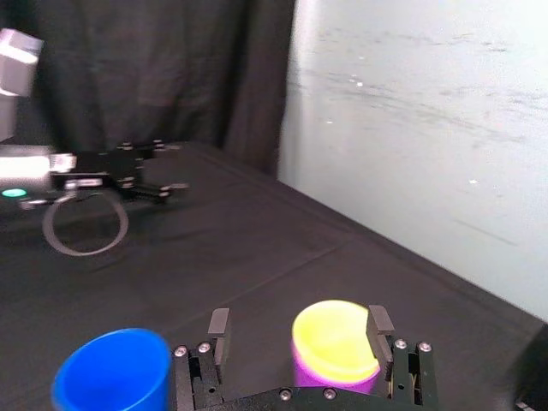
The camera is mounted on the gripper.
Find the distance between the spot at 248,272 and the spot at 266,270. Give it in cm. Close to 2.4 cm.
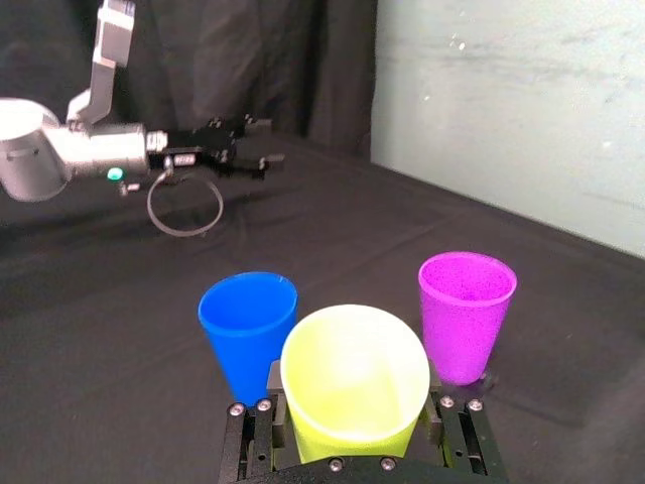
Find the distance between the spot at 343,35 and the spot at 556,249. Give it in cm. Close to 68.6 cm.
